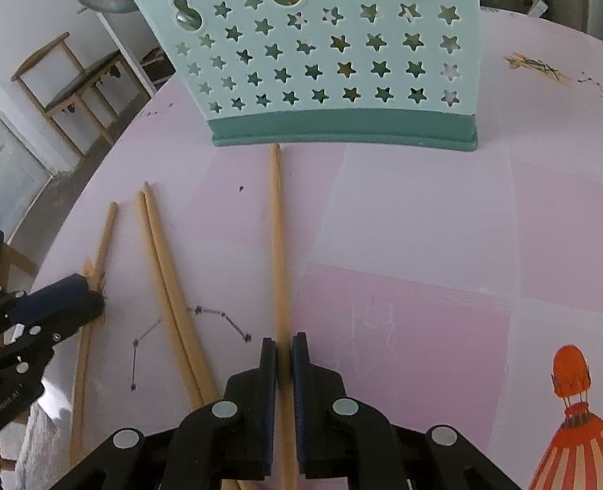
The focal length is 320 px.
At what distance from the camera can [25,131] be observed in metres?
1.149

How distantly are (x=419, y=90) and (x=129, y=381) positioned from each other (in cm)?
19.5

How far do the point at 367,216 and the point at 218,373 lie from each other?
93 millimetres

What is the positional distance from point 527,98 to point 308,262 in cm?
19.9

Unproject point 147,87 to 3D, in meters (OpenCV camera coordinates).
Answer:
(-0.690, -0.745, 1.232)

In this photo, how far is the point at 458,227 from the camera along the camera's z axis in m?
0.129

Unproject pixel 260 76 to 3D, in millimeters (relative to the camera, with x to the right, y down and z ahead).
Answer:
(-20, -92, 156)

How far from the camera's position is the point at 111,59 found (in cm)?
111.3

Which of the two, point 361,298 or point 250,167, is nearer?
point 361,298

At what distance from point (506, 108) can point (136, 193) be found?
10.15 inches

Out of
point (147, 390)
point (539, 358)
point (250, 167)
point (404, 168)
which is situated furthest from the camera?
point (250, 167)

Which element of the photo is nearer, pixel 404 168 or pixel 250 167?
pixel 404 168

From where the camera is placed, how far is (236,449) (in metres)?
0.062

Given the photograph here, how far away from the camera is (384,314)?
11.6 cm

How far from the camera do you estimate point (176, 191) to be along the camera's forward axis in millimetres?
192

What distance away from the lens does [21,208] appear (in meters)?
1.311

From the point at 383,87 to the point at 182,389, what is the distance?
0.168 meters

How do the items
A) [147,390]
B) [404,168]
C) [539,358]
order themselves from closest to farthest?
[539,358] → [147,390] → [404,168]

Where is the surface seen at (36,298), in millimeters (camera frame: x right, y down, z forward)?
(-141, 25, 125)

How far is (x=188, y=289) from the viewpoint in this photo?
0.470 feet

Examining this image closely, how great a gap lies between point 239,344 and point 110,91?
200.1cm

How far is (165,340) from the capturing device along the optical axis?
5.16 inches

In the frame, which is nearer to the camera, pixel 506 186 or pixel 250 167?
pixel 506 186
